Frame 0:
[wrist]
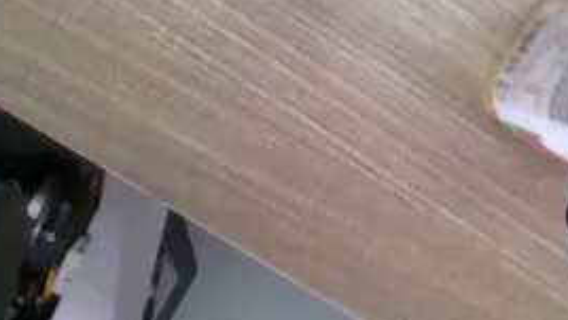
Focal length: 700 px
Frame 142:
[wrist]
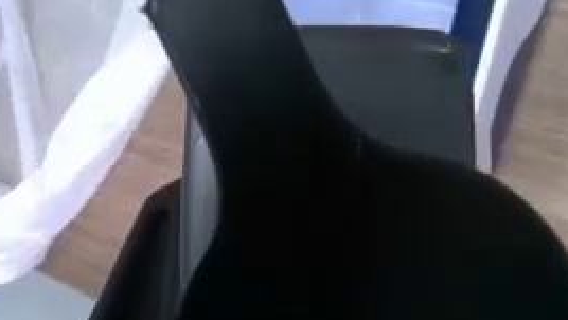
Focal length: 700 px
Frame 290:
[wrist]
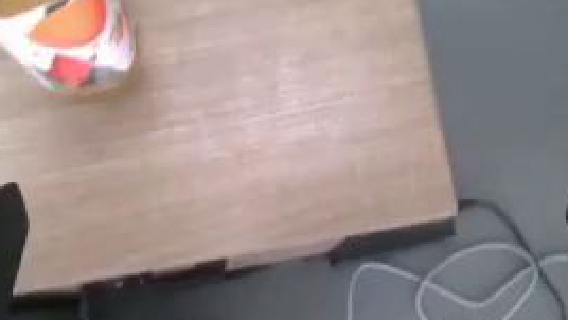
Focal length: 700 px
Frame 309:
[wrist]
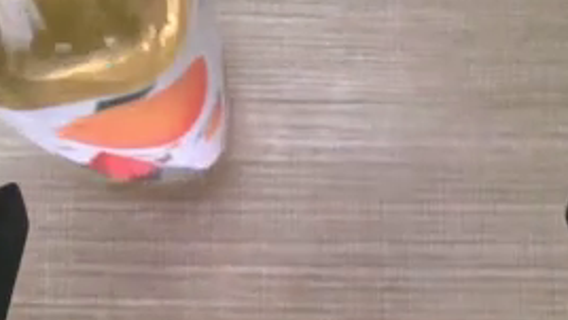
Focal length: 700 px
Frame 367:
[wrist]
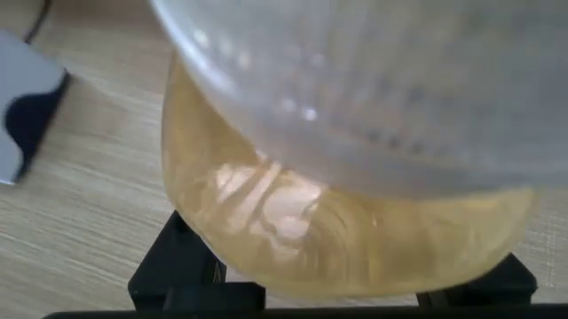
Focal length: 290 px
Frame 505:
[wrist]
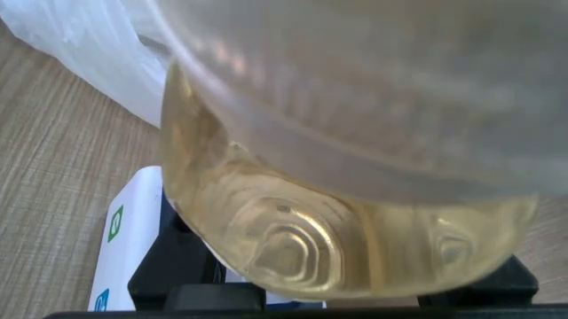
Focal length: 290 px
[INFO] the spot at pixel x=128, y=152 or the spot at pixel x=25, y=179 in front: spot at pixel x=25, y=179
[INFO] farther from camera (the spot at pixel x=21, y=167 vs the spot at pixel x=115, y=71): spot at pixel x=115, y=71
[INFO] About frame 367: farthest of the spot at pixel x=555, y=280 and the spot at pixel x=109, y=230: spot at pixel x=109, y=230
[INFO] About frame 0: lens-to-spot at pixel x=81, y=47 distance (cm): 28.8
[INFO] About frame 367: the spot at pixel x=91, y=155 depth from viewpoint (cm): 23.3
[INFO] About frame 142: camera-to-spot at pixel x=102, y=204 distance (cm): 34.9
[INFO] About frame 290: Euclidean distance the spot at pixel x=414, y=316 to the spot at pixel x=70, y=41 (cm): 93.4
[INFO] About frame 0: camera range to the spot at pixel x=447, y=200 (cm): 30.4
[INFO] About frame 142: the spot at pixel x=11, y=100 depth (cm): 37.5
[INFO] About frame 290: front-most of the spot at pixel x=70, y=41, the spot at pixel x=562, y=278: spot at pixel x=70, y=41
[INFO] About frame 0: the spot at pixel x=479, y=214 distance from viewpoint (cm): 30.6
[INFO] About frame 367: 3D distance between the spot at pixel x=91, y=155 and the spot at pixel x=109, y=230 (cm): 6.5
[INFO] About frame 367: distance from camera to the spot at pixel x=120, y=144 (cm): 23.3
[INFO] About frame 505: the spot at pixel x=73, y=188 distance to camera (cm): 15.8
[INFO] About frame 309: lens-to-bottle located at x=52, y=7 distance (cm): 12.2
